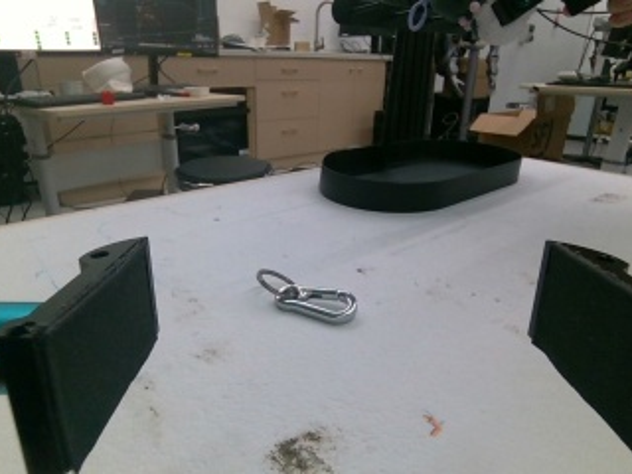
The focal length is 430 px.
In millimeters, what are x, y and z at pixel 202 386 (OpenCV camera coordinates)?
(-51, 67, 191)

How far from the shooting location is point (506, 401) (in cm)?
18.8

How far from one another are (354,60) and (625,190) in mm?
3045

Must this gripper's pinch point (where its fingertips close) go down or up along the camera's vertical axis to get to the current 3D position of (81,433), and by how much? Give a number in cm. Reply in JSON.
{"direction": "down", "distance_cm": 2.1}

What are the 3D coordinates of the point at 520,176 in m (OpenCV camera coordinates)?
(0.266, -0.078, 0.567)

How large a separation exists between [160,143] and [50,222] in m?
1.781

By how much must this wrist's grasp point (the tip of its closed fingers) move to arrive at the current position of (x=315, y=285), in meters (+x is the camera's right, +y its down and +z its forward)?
(-0.006, 0.024, 0.167)

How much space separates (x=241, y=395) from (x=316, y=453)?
44 mm

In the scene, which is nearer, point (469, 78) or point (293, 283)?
point (293, 283)

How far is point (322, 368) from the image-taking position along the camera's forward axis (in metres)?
0.205

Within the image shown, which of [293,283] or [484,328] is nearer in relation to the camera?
[484,328]

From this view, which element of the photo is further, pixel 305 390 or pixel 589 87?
pixel 589 87

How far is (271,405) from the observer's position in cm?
18.1

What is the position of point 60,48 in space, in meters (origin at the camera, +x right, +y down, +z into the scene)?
(-0.911, -0.671, 1.482)

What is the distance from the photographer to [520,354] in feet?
0.720

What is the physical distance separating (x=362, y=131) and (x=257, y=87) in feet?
3.442

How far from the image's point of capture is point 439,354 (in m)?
0.217

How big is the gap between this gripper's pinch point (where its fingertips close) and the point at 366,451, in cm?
8.9

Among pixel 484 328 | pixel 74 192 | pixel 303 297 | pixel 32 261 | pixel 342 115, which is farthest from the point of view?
pixel 342 115

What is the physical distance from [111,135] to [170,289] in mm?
1984

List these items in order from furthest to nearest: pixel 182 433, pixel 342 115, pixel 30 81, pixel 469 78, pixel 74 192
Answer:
pixel 342 115 → pixel 469 78 → pixel 74 192 → pixel 30 81 → pixel 182 433

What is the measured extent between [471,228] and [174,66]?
97.40 inches

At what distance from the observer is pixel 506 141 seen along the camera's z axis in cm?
218.8

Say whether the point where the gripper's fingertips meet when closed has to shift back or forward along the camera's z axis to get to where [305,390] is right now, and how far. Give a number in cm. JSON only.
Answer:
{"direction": "forward", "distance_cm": 7.8}

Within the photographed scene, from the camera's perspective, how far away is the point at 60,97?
1.395 meters

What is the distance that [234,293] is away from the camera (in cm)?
26.8

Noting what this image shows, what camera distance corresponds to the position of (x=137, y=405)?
178 millimetres
